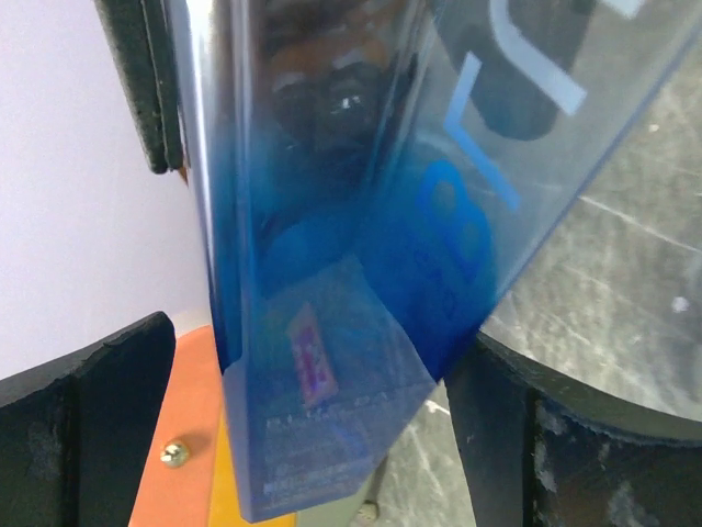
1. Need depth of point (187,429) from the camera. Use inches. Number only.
15.3
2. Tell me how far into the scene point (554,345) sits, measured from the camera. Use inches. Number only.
12.3
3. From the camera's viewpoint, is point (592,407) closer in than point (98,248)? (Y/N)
Y
